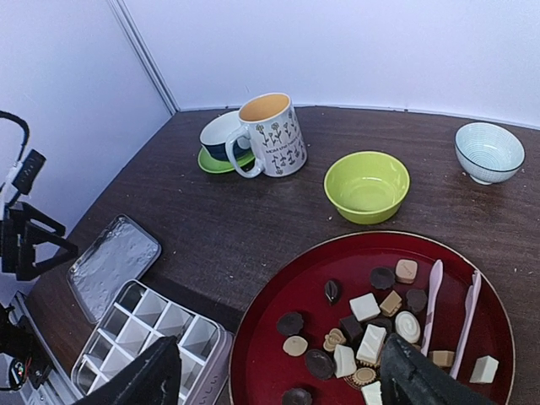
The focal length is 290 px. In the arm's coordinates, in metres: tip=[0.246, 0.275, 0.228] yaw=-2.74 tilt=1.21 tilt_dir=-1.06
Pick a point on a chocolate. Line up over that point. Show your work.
Chocolate: at (319, 363)
Spot straight below the gripper: (338, 396)
Gap right in the picture: about -0.015 m
Gap up in the picture: about 0.036 m
Picture right, in the arm's axes = (cos(yaw), sin(yaw)) = (cos(-2.74), sin(-2.74)) = (-0.920, -0.391)
Picture up, in the arm's axes = (-sin(yaw), cos(yaw)) = (0.391, -0.920)
Move = gap right * picture right + gap up * picture up = -0.015 * (-0.920, -0.391) + 0.036 * (0.391, -0.920) = (0.028, -0.027) m
New position = tip + move = (0.246, 0.275) + (0.028, -0.027) = (0.274, 0.248) m
Length of the move = sqrt(0.028^2 + (-0.027)^2) = 0.039 m
Lined up already (within 0.02 m)? 0.039 >= 0.02, so no
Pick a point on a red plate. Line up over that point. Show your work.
Red plate: at (263, 371)
Spot straight below the gripper: (338, 396)
Gap right in the picture: about -0.081 m
Gap up in the picture: about 0.035 m
Picture right, in the arm's axes = (cos(yaw), sin(yaw)) = (cos(-2.74), sin(-2.74)) = (-0.920, -0.391)
Picture up, in the arm's axes = (-sin(yaw), cos(yaw)) = (0.391, -0.920)
Move = gap right * picture right + gap up * picture up = -0.081 * (-0.920, -0.391) + 0.035 * (0.391, -0.920) = (0.088, -0.001) m
New position = tip + move = (0.246, 0.275) + (0.088, -0.001) = (0.334, 0.274) m
Length of the move = sqrt(0.088^2 + (-0.001)^2) = 0.088 m
Lined up already (within 0.02 m)? 0.088 >= 0.02, so no
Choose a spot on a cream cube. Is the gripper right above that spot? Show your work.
Cream cube: at (486, 364)
Spot straight below the gripper: (338, 396)
Gap right in the picture: about 0.149 m
Gap up in the picture: about -0.007 m (as if seen from straight overhead; perspective puts the point's pixel above the landing spot)
Picture right, in the arm's axes = (cos(yaw), sin(yaw)) = (cos(-2.74), sin(-2.74)) = (-0.920, -0.391)
Picture up, in the arm's axes = (-sin(yaw), cos(yaw)) = (0.391, -0.920)
Move = gap right * picture right + gap up * picture up = 0.149 * (-0.920, -0.391) + (-0.007) * (0.391, -0.920) = (-0.140, -0.052) m
New position = tip + move = (0.246, 0.275) + (-0.140, -0.052) = (0.106, 0.223) m
Length of the move = sqrt((-0.140)^2 + (-0.052)^2) = 0.149 m
Lined up (within 0.02 m)? 0.149 >= 0.02, so no
